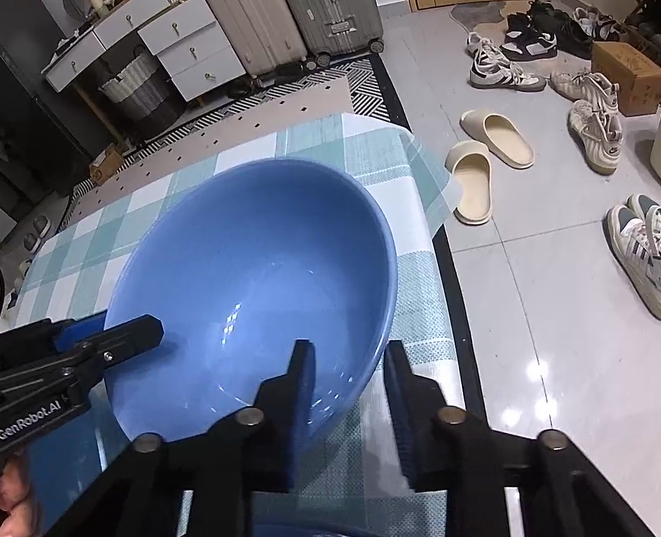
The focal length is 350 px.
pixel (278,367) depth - 19.0 centimetres
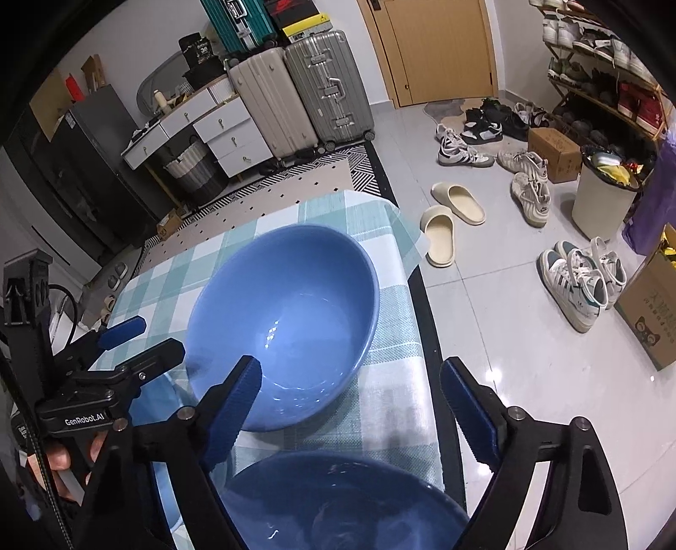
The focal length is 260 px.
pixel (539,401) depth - 53.8 centimetres
